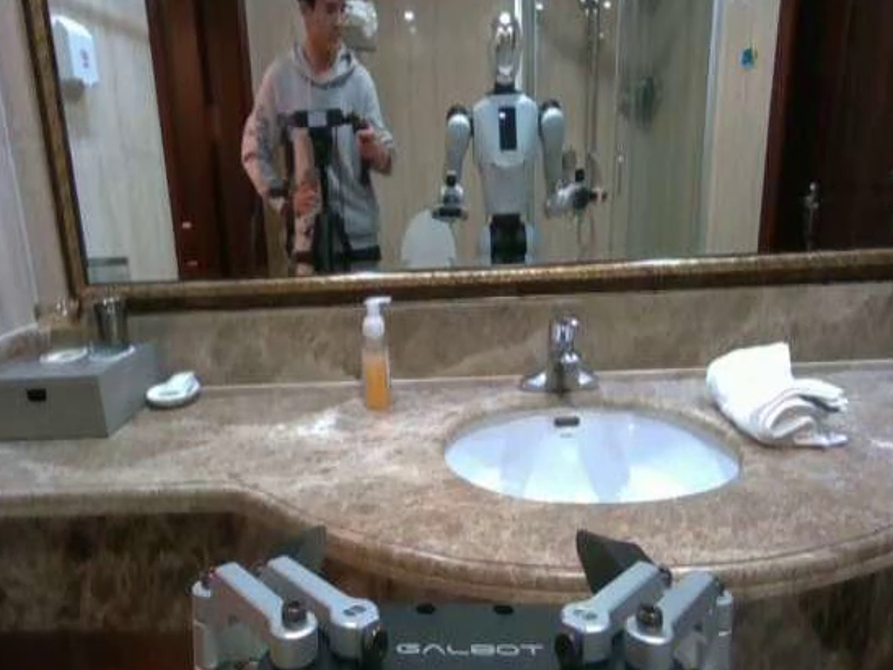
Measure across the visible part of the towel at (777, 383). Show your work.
Actual size: about 14.3 cm
Opposite edges: (774, 446), (779, 343)
Apparent size = sqrt((779 - 774)^2 + (446 - 343)^2) = 103 px
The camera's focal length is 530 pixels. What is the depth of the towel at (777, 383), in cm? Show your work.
Distance from the camera = focal length * actual size / apparent size = 530 * 14.3 / 103 = 73.6 cm
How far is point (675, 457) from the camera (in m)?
0.689
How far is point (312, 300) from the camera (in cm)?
91.5
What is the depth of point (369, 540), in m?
0.533
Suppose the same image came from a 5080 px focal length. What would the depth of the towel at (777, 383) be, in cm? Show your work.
Distance from the camera = focal length * actual size / apparent size = 5080 * 14.3 / 103 = 705.3 cm
